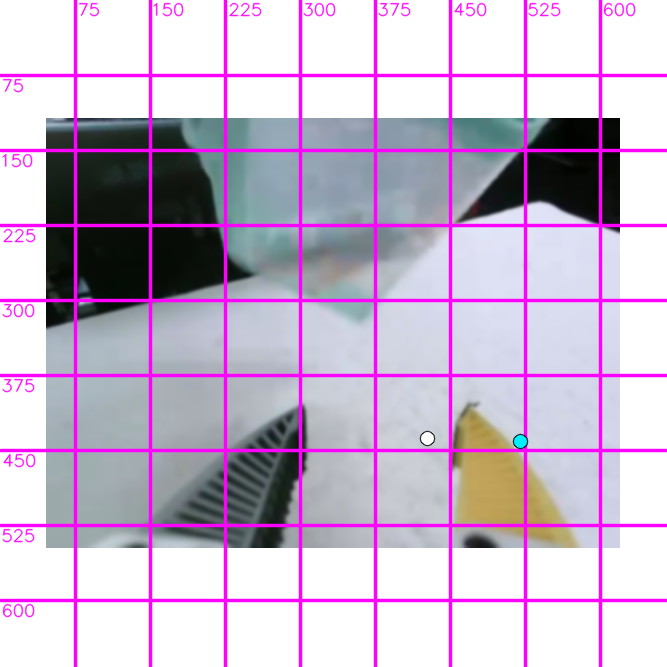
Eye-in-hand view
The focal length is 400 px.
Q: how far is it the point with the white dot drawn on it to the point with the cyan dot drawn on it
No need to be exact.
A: 7 cm
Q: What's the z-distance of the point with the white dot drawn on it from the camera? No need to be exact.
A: 33 cm
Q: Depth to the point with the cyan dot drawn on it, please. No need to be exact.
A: 32 cm
